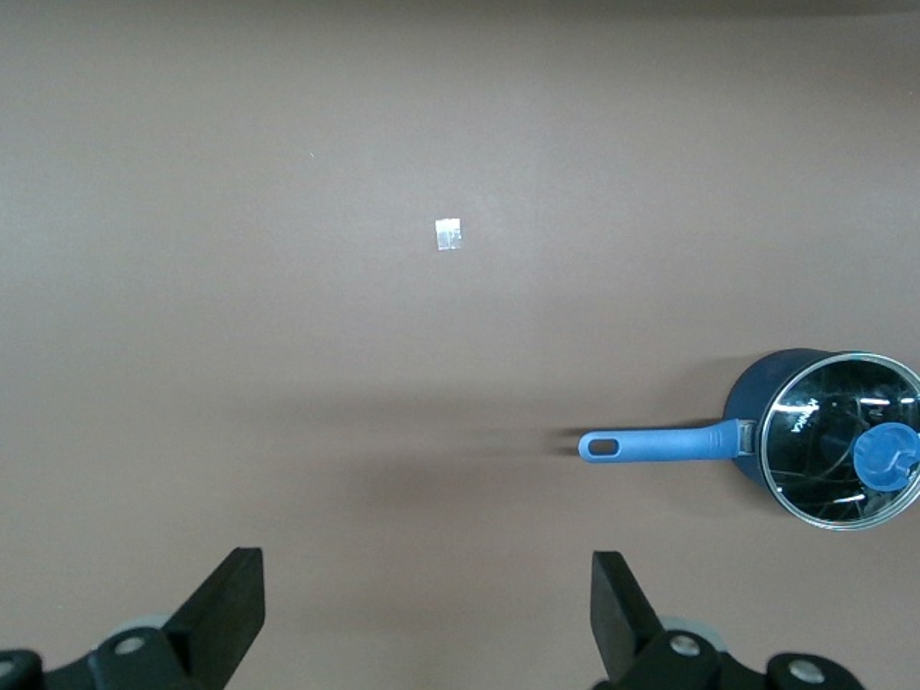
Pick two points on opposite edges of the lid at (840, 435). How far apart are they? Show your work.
True size ≈ 16.7 cm
Edges: (840, 355), (840, 528)
Apparent size = 528 − 355 = 173 px
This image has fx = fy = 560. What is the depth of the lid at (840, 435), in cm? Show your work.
Distance from the camera = focal length × true size ÷ apparent size = 560 × 16.7 ÷ 173 = 54.1 cm
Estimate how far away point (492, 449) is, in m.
0.599
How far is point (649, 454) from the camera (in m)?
0.511
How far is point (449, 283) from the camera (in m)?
0.579
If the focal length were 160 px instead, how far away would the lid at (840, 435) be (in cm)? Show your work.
Distance from the camera = focal length × true size ÷ apparent size = 160 × 16.7 ÷ 173 = 15.4 cm
